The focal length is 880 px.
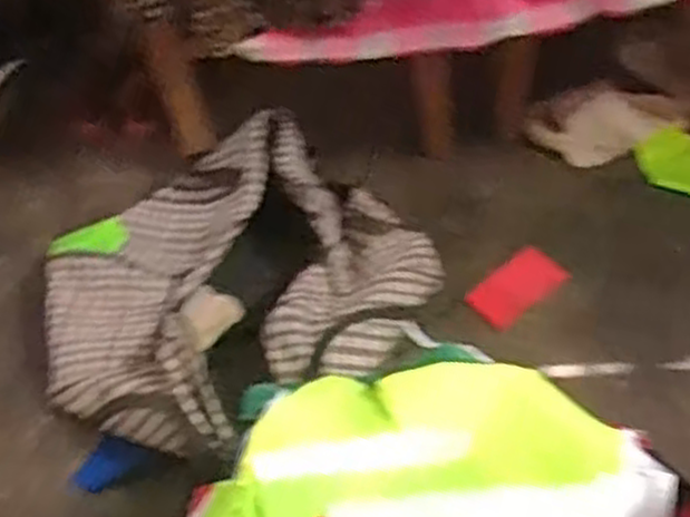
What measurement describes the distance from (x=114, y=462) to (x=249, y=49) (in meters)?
0.51

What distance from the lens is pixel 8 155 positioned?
136.4 centimetres

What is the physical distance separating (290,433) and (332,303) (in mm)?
398

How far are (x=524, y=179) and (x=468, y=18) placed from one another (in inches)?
11.37

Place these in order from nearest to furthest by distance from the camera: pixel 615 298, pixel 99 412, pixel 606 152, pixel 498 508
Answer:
pixel 498 508 → pixel 99 412 → pixel 615 298 → pixel 606 152

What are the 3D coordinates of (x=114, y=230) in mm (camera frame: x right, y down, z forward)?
(-314, -39, 1207)

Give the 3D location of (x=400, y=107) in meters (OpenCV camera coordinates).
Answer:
(0.078, -0.211, 1.225)

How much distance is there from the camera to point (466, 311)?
1099mm

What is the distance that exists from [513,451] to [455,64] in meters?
0.72

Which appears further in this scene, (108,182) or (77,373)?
(108,182)

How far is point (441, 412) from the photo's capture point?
637 millimetres

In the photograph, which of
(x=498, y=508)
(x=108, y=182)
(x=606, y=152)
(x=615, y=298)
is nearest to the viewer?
(x=498, y=508)

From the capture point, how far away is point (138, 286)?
111.8 centimetres

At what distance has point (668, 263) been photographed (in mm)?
1170

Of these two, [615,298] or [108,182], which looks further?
[108,182]

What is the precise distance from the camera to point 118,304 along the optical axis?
1105mm

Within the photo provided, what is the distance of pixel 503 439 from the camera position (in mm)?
621

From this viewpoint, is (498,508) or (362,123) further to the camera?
(362,123)

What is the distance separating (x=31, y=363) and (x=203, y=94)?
40.8cm

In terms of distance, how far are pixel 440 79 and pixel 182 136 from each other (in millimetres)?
368

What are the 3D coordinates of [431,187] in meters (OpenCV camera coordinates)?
(0.124, -0.101, 1.249)

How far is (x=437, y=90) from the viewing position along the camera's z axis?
4.005 ft

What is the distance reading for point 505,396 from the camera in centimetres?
64.1
